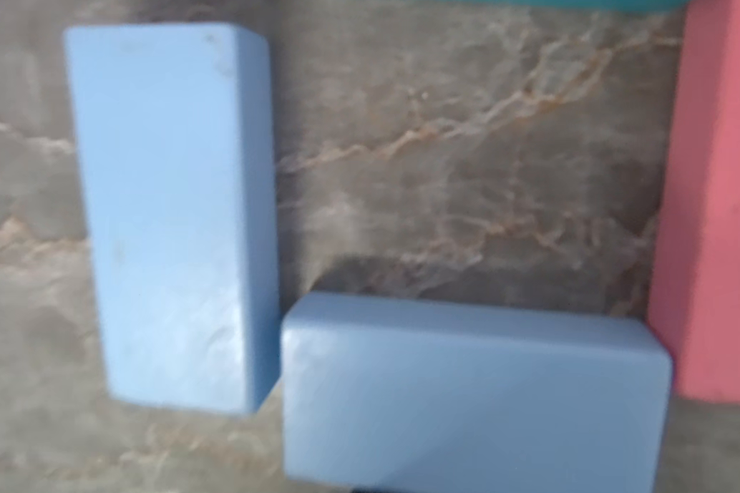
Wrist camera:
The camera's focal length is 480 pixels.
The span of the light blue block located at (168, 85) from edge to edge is 3.1 centimeters.
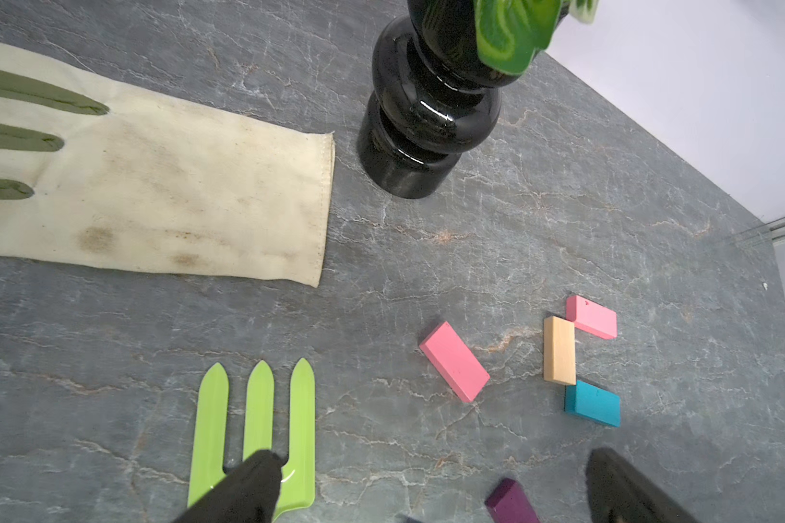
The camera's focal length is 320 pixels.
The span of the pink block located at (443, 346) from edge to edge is 3.1 centimeters.
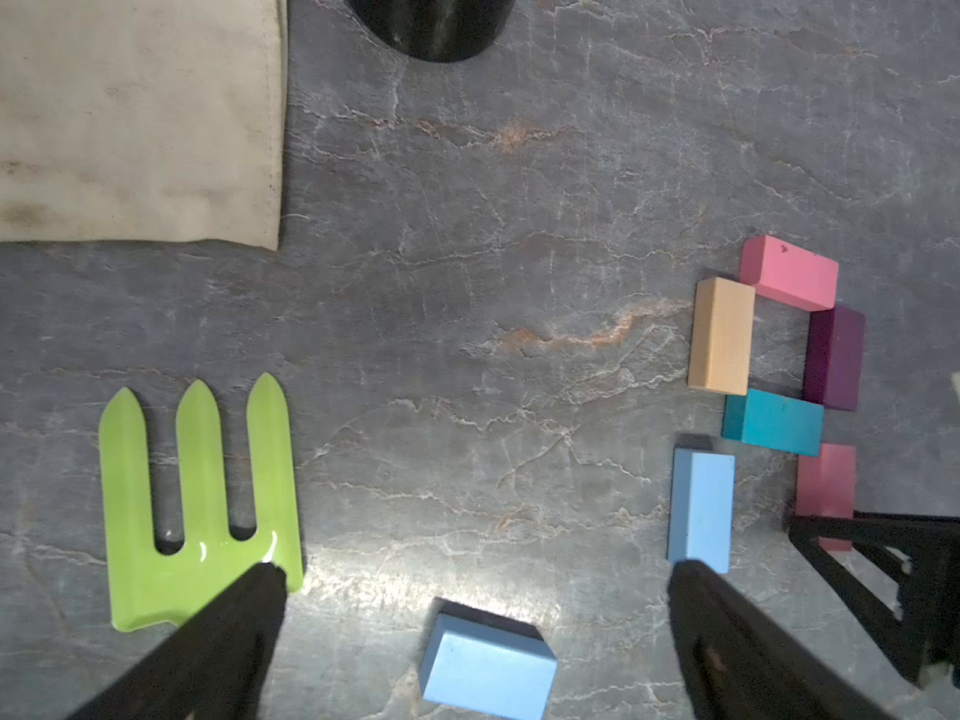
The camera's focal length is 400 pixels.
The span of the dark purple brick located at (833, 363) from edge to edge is 3.3 centimeters.
